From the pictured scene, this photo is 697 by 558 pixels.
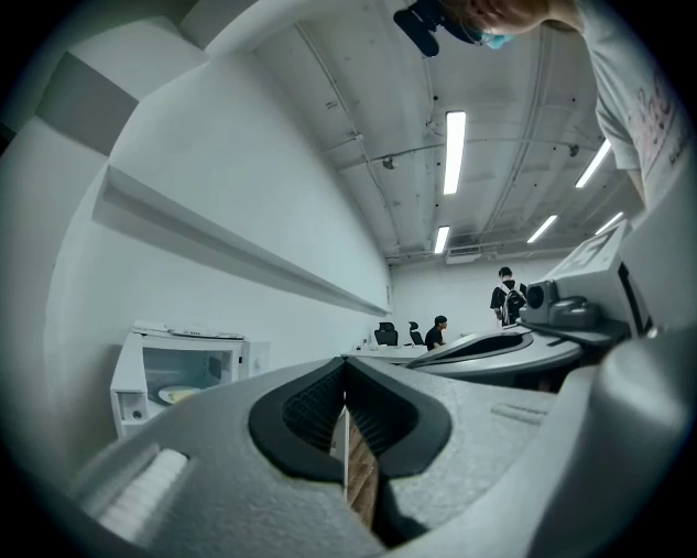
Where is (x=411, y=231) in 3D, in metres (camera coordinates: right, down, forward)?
(1.518, -1.146, 3.796)

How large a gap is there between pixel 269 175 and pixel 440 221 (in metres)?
3.823

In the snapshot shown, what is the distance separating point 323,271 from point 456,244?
434.8 centimetres

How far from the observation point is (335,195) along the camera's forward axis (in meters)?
1.879

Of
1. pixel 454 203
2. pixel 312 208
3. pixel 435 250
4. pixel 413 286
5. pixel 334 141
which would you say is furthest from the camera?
pixel 413 286

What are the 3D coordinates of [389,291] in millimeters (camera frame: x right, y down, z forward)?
(1161, 347, 4655)

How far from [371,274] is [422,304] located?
8.116ft

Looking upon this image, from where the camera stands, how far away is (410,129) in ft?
5.046

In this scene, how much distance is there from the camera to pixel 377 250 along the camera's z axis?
377.6 cm

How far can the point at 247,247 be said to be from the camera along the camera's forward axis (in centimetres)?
82.5

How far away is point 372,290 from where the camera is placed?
297.5 centimetres

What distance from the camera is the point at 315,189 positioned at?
145.7 centimetres

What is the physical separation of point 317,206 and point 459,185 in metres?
2.725

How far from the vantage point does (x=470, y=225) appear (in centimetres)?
353.8

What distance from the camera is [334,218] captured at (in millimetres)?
1786

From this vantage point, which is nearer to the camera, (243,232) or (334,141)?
(243,232)

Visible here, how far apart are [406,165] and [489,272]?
417.1cm

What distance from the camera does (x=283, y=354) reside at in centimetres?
108.1

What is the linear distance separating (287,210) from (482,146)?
2907 mm

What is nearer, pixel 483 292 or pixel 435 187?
pixel 435 187

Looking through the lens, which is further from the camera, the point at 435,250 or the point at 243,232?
the point at 435,250

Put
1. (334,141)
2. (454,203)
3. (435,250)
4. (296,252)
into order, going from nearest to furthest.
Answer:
(296,252) → (334,141) → (454,203) → (435,250)

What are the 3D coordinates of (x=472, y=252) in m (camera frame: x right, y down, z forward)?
(3.501, -0.736, 4.017)
